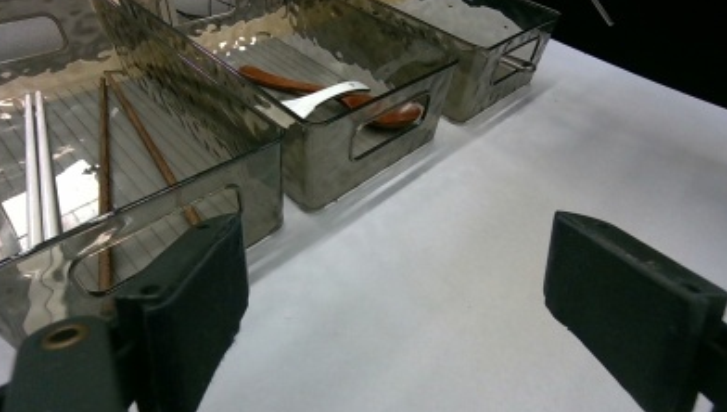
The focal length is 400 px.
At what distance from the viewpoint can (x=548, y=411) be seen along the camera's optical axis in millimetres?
210

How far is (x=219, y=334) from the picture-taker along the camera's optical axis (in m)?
0.08

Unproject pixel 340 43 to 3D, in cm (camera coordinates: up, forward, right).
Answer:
(17.0, 42.0, -2.4)

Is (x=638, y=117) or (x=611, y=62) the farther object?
(x=611, y=62)

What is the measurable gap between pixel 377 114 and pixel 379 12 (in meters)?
0.17

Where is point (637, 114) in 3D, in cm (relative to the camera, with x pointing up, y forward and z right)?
(10.2, 44.3, 30.4)

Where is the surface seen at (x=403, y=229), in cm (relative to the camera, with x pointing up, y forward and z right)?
(-1.7, 28.7, 2.8)

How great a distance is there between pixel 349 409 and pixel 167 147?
0.777ft

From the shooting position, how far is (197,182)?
7.58 inches

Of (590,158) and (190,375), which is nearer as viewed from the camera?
(190,375)

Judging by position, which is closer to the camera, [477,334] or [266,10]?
[477,334]

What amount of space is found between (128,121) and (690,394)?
14.81 inches

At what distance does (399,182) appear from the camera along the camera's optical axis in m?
0.32

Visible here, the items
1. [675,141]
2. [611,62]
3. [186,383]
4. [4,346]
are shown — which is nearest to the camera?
[186,383]

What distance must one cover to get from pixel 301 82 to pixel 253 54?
0.09 m

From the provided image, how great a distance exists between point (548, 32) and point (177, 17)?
1.216ft

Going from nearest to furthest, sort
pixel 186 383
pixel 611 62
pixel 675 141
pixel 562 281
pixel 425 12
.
pixel 186 383 → pixel 562 281 → pixel 675 141 → pixel 425 12 → pixel 611 62

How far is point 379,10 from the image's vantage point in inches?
15.03

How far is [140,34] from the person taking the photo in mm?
317

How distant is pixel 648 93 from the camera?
1.571 feet

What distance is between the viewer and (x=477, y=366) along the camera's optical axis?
223mm

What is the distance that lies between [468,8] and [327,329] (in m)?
0.42

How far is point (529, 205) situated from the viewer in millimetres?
320
